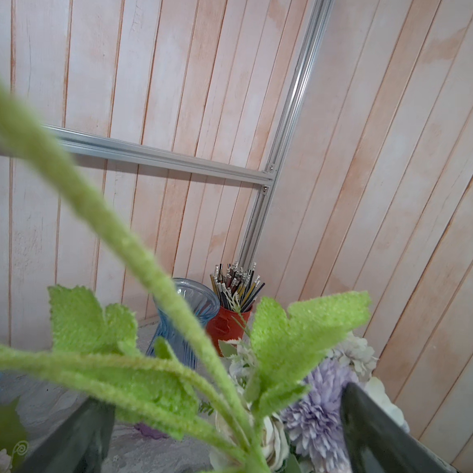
> Setting something down next to the blue vase near (x=198, y=296) but not between the blue vase near (x=198, y=296) and the leaf near (x=291, y=342), which side of the blue vase near (x=198, y=296) should it go, right or left? Format: JSON
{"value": "left"}
> If this photo were mirrored horizontally, would the leaf near (x=291, y=342) appear to the left or right of the blue vase near (x=198, y=296)? Format: JSON
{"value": "left"}
